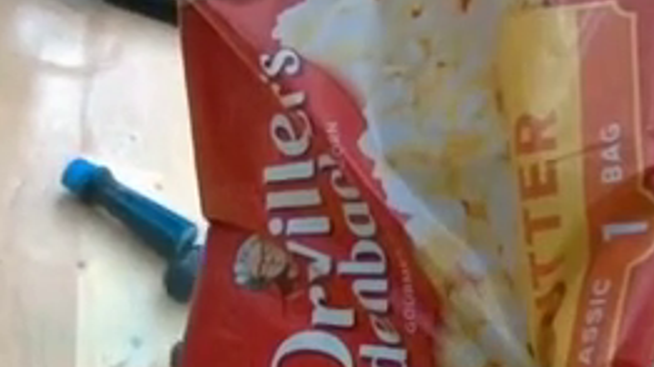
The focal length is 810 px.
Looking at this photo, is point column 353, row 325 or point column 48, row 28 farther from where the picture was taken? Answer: Point column 48, row 28 is further away.
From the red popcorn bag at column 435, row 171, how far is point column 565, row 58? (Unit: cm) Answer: Looks like 2.3 centimeters.
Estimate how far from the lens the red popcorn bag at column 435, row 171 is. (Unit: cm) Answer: I'd estimate 11.0 centimeters.
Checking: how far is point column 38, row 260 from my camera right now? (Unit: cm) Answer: I'd estimate 35.4 centimeters.
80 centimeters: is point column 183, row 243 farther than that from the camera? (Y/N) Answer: N
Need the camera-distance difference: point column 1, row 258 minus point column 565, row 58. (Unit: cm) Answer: Point column 1, row 258 is farther by 24.5 centimeters.
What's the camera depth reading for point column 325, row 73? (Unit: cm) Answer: Approximately 12.0 centimeters.
